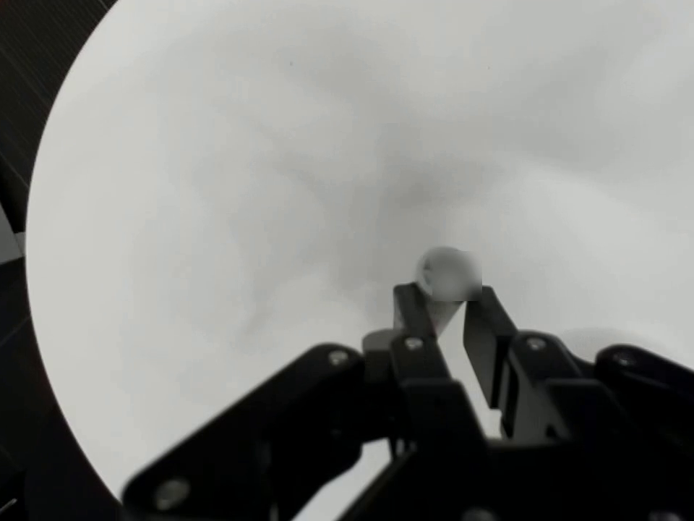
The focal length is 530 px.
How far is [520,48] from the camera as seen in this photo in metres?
0.34

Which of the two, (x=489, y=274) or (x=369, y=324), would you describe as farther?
(x=369, y=324)

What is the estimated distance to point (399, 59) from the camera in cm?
35.1

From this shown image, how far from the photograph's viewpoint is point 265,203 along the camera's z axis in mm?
391

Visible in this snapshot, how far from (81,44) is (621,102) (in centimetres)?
113.5

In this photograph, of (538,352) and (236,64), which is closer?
(538,352)

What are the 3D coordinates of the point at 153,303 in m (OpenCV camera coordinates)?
(-0.157, 0.035, 0.429)

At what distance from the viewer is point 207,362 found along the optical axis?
1.416 ft

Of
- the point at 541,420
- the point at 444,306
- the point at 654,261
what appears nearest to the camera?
the point at 541,420

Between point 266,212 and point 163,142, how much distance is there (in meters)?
0.09

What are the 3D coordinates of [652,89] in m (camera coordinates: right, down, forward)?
(0.188, -0.106, 0.329)

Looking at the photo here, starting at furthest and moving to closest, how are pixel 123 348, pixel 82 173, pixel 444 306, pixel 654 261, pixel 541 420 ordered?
pixel 123 348
pixel 82 173
pixel 654 261
pixel 444 306
pixel 541 420

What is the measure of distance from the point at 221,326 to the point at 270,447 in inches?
13.38

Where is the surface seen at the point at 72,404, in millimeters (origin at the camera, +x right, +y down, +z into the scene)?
(-244, 128, 471)

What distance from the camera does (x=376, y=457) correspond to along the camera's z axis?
0.42 metres

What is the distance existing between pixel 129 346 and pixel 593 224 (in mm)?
370

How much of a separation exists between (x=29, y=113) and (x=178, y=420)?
3.372ft

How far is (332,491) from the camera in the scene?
0.43m

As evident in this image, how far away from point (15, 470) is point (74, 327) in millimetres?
1305

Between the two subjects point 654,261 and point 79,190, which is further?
point 79,190

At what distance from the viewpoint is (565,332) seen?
1.220ft

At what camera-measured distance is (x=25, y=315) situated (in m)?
1.29

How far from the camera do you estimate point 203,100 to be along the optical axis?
381 millimetres
